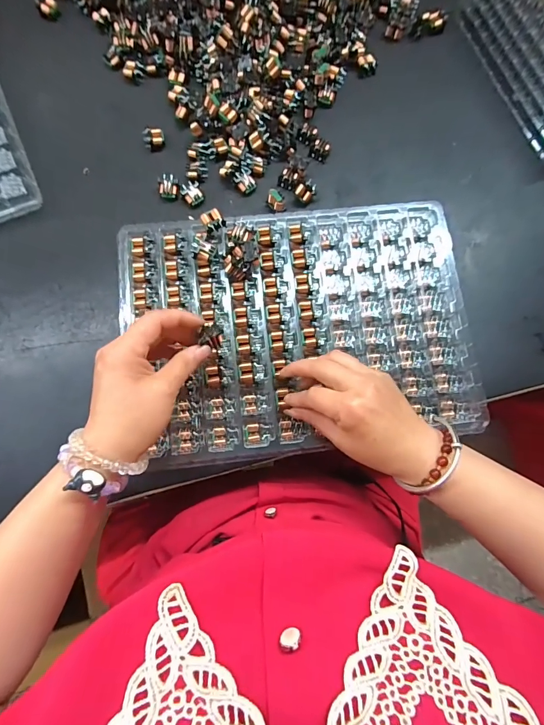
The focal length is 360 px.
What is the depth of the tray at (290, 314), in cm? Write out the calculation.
Opposite edges: (119, 332), (463, 304)
Actual size ≈ 33.8 cm
Size in pixels = √((463 − 119)² + (332 − 304)²) = 345 px
Distance = focal length × actual size / size in pixels = 360 × 33.8 / 345 = 35.3 cm
